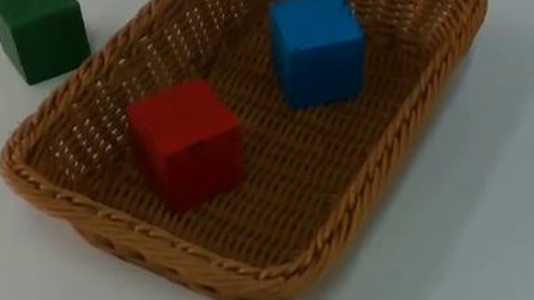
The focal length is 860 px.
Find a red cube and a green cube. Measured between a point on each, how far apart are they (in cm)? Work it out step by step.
Red cube: pixel (186, 141), depth ≈ 47.1 cm
Green cube: pixel (40, 23), depth ≈ 56.7 cm
Gap across the image ≈ 13.8 cm
Depth gap = 56.7 − 47.1 = 9.6 cm
Distance = √(gap across the image² + depth gap²) = √(13.8² + 9.6²) = 16.8 cm
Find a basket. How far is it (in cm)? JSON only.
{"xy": [181, 261], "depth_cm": 42.2}
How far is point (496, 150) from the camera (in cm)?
55.5
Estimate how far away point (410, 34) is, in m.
0.598
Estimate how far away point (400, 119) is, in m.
0.482
